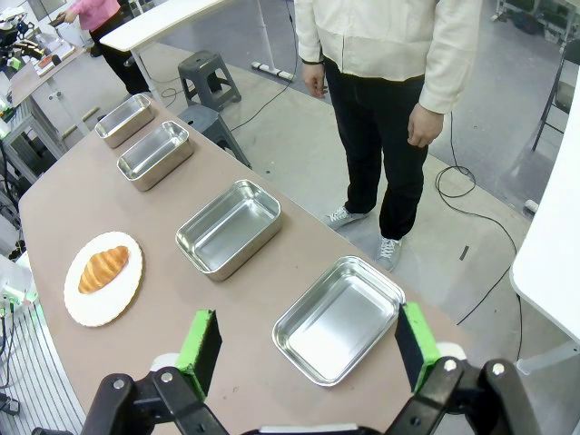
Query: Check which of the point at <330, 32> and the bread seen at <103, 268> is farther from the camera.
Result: the point at <330, 32>
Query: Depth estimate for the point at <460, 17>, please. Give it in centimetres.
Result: 50.7 cm
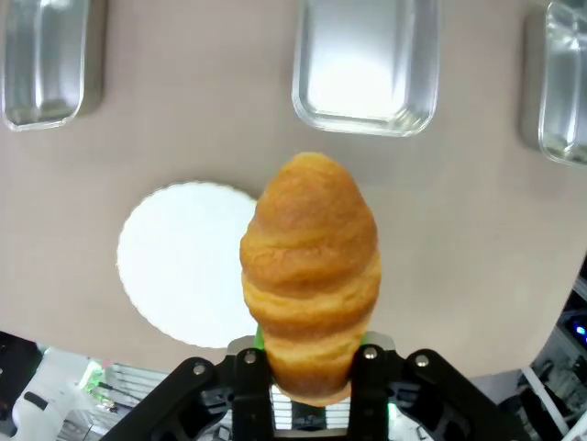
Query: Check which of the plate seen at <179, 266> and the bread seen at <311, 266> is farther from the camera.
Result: the plate
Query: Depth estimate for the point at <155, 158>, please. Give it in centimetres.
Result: 33.8 cm
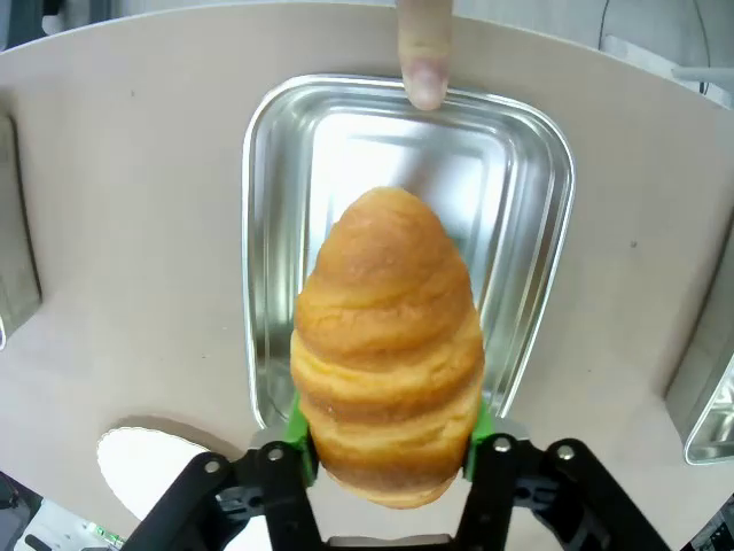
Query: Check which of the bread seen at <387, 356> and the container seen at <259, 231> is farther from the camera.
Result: the container
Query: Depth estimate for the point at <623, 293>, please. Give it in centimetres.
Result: 21.2 cm
